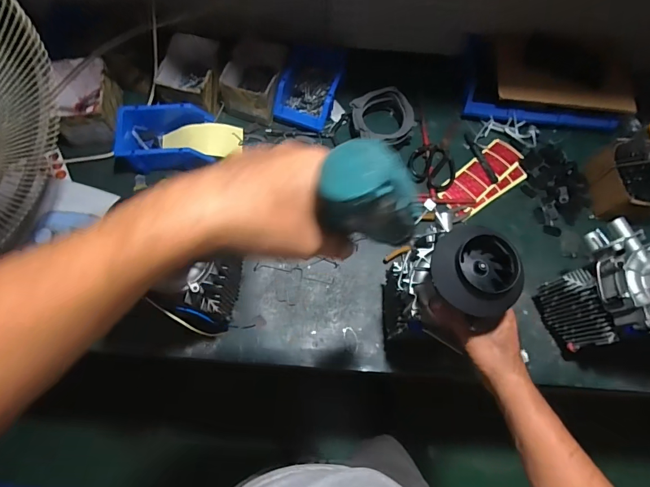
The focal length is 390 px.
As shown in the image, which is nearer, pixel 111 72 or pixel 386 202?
pixel 386 202

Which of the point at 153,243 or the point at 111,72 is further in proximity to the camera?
the point at 111,72

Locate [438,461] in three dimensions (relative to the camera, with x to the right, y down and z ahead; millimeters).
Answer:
(383, 740, 1308)

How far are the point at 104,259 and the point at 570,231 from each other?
883 mm

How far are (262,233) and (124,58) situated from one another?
757 millimetres

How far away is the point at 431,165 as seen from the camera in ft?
2.758

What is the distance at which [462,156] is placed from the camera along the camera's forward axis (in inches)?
33.66

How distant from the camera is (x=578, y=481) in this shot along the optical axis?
0.362 metres

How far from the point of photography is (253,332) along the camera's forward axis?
2.339 ft

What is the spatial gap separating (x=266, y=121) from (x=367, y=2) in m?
0.365

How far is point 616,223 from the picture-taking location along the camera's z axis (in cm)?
57.8

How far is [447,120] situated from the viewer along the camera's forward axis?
2.918 ft

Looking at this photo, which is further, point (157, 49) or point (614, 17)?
point (614, 17)

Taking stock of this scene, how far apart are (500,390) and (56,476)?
1.282m

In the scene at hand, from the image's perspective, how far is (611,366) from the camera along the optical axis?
71.4 cm

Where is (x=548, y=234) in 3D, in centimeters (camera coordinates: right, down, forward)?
(46.6, -1.9, 80.7)

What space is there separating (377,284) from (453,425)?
0.837 m

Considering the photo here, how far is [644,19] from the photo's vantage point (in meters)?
0.963

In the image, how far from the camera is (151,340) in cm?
123.8

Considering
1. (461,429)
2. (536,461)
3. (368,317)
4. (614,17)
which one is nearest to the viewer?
(536,461)

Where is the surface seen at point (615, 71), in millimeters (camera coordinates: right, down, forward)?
(644, -381, 858)

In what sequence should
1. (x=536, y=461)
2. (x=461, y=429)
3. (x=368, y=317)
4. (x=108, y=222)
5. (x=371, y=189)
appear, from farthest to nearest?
(x=461, y=429)
(x=368, y=317)
(x=536, y=461)
(x=371, y=189)
(x=108, y=222)

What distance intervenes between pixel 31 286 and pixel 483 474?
1.439m
